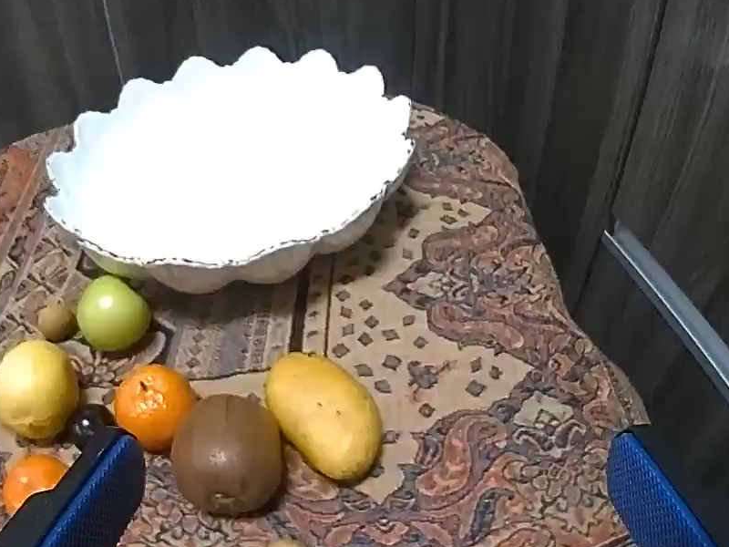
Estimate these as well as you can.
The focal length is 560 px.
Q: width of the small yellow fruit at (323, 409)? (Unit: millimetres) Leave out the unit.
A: 47
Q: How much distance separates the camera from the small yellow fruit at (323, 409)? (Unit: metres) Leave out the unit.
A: 0.274
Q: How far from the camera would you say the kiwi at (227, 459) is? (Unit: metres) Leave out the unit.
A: 0.239
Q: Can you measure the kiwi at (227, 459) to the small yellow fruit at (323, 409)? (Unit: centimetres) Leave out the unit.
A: 5.6
